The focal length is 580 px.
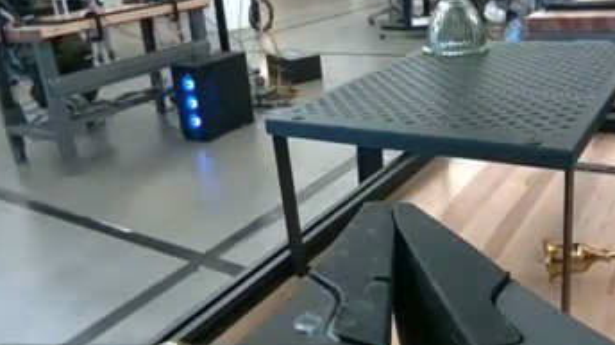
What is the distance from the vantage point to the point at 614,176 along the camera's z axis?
1.907 feet

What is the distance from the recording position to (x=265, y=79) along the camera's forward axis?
371.9cm

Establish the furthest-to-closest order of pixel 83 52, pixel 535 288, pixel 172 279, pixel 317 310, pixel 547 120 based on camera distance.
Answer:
pixel 83 52, pixel 172 279, pixel 535 288, pixel 547 120, pixel 317 310

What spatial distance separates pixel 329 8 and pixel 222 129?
1.640 metres

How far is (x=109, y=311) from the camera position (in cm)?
200.1

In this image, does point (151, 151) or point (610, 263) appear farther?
point (151, 151)

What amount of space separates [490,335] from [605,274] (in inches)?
16.84

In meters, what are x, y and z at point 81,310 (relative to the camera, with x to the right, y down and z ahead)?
(-0.763, 0.464, 2.026)

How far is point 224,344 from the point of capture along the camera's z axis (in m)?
0.410

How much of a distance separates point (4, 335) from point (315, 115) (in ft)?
6.259

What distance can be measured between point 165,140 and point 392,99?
3265mm

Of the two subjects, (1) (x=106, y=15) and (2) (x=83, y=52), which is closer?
(1) (x=106, y=15)

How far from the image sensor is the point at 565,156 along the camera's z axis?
0.311m

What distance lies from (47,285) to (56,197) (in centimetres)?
90.7

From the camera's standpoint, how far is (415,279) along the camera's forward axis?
0.081 meters

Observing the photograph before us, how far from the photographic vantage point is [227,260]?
7.248 ft

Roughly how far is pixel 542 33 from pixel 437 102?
4.564 ft

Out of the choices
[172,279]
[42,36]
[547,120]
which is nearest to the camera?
[547,120]

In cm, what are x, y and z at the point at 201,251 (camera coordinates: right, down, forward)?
(-40.9, 30.3, 229.3)

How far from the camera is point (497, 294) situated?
0.070 meters

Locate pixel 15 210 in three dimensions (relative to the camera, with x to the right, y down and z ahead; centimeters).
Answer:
(-143.4, 18.1, 293.2)

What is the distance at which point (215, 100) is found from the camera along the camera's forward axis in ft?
11.089

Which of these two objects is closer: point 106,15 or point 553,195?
point 553,195
